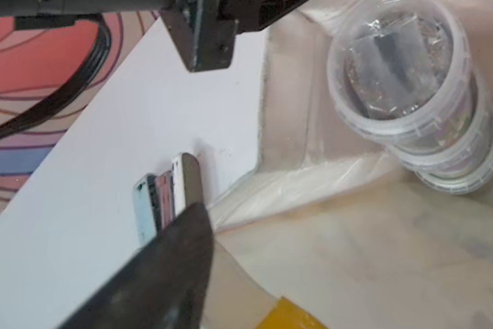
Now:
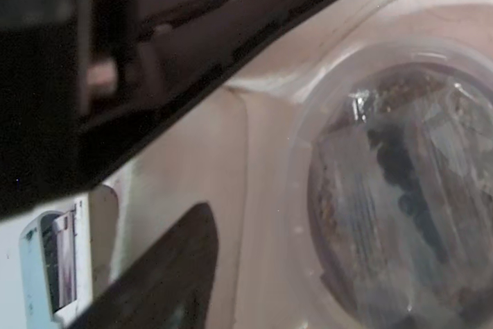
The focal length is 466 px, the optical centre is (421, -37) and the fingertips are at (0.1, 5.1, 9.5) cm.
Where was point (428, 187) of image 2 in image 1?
[404, 61]
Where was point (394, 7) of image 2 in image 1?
out of view
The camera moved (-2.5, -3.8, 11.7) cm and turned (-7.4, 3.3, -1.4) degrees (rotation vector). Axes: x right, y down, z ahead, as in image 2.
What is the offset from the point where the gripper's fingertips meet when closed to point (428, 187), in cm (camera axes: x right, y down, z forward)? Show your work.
Same point in image 1: (404, 61)
Lens distortion: small
With the camera's turn undone = (404, 61) rotated by (7.4, -3.3, 1.4) degrees = (376, -1)
Disparity in y = -1 - 187 = -188 px
Pixels from centre = -1 - (-37) = 36 px
Depth = (focal length * move down - pixels from centre * move ahead) / disparity = (466 * (-3.8) - 36 * 11.7) / (-188) = (-1770.8 - 421.2) / (-188) = -2192 / (-188) = 11.7 cm
Right of the camera ≈ 0.2 cm
Down from the camera ≈ 5.2 cm
Offset = (right, down, depth) - fingertips = (0.2, 5.2, 11.7) - (0.1, 5.1, 9.5) = (0.1, 0.1, 2.2) cm
Between the fingers? no
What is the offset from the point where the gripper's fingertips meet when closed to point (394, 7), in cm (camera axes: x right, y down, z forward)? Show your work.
Same point in image 1: out of view, so can't triangulate
Depth by eye ≈ 13.7 cm
Right of the camera = (x - centre x) * depth / focal length = (394 - 421) * 13.7 / 466 = -0.8 cm
Down from the camera = (y - centre y) * depth / focal length = (7 - (-37)) * 13.7 / 466 = 1.3 cm
Offset = (right, down, depth) - fingertips = (-0.8, 1.3, 13.7) - (0.1, 5.1, 9.5) = (-0.9, -3.8, 4.2) cm
Between the fingers? no
